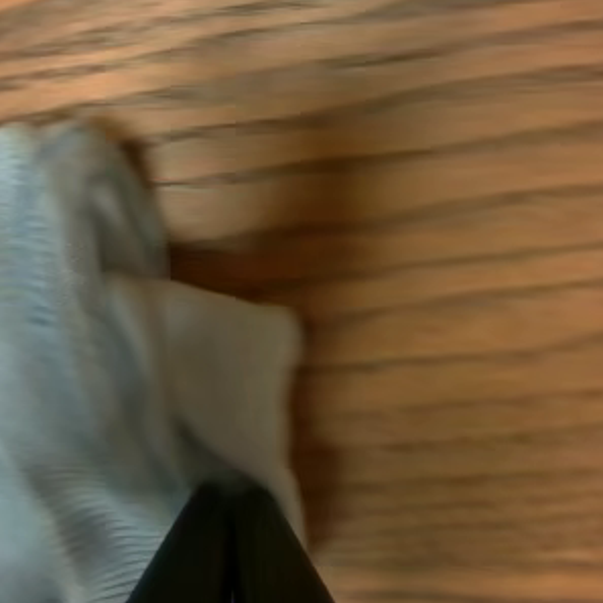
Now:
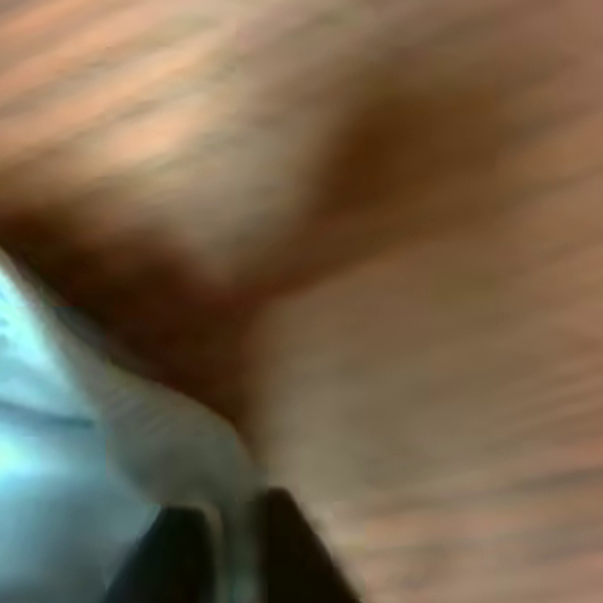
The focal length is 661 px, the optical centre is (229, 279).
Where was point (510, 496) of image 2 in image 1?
out of view
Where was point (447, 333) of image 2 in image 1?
out of view
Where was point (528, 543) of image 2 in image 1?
out of view
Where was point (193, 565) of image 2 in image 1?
on the gripper
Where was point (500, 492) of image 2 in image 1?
out of view
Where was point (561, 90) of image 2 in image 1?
out of view
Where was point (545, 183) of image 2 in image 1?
out of view
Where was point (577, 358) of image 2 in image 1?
out of view
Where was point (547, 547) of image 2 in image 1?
out of view
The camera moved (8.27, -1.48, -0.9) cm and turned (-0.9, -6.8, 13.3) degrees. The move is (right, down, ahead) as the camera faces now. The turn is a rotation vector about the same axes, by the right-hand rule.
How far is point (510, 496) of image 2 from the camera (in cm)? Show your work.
Same point in image 1: out of view, so can't triangulate
Depth: about 13.3 cm
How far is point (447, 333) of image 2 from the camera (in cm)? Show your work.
Same point in image 1: out of view, so can't triangulate
Depth: about 12.5 cm
